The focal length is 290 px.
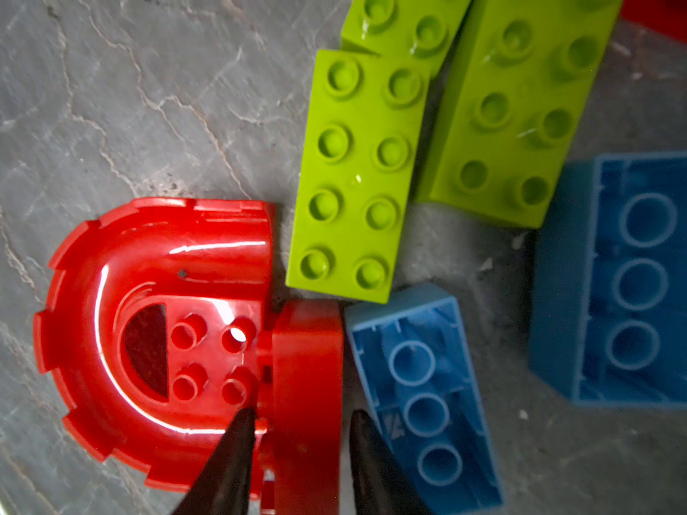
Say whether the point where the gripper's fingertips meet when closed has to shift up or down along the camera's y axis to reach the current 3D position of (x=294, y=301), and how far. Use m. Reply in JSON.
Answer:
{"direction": "up", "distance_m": 0.035}

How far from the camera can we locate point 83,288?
9.1 cm

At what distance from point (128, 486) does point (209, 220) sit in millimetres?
117

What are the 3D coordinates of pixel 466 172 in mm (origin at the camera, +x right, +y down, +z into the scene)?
(34, -22, 86)

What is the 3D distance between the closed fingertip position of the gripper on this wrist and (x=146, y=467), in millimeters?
61

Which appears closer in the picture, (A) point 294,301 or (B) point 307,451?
(B) point 307,451

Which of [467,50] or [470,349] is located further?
[470,349]

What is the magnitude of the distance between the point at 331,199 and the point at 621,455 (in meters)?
0.139

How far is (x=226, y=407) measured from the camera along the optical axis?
91 mm

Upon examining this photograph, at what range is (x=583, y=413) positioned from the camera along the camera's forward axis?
117 millimetres

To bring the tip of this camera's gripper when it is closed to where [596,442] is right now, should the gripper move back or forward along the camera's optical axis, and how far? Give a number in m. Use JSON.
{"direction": "forward", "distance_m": 0.026}

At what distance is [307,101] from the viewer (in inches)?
3.85

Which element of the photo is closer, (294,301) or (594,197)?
(594,197)

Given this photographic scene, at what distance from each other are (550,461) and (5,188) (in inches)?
9.07

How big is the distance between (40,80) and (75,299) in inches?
3.01

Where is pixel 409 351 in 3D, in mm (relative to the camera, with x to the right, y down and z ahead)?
(20, 27, 92)

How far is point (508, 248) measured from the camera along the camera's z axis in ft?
0.355

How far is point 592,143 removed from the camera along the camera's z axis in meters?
0.105

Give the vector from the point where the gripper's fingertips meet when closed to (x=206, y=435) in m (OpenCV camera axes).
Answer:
(-0.036, 0.010, 0.005)

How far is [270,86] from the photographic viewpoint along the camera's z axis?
0.317 feet

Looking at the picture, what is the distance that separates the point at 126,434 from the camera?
9.8 centimetres

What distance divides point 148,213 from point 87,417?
0.075 metres

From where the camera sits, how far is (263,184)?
100 millimetres

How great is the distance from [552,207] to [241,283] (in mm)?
100

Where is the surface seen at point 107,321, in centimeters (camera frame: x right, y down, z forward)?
(-8.4, 2.1, 9.3)
